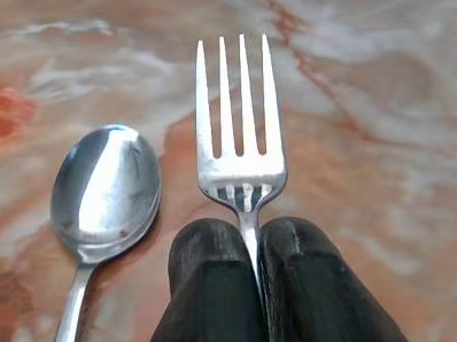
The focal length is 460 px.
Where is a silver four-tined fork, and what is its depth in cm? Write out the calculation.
Pixel: (245, 180)
Edges: (197, 160), (283, 157)
Size in the image = √((283 − 197)² + (160 − 157)²) = 86 px
True size ≈ 2.5 cm
Distance from the camera = focal length × true size / size in the image = 460 × 2.5 / 86 = 13.4 cm
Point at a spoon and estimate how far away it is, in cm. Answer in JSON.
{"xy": [105, 203], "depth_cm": 15.8}
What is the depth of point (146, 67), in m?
0.26
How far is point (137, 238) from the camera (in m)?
0.16
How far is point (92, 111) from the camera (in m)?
0.23
